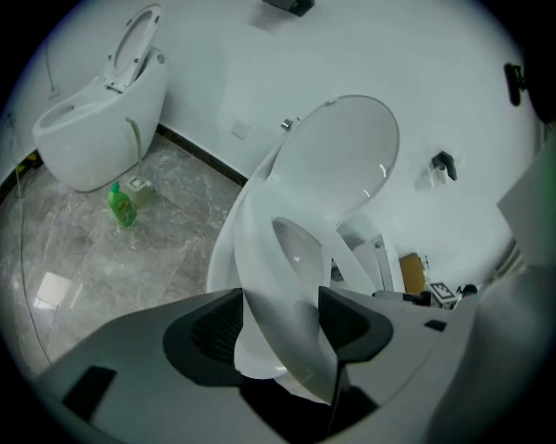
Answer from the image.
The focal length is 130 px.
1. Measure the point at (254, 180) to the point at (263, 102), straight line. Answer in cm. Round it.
47 centimeters
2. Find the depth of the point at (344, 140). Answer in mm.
323 millimeters
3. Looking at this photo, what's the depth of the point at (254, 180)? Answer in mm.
389 millimeters
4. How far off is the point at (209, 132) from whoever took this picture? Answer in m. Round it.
0.65 meters
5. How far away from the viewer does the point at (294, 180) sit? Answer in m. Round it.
0.41 meters
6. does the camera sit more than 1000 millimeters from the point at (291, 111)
no
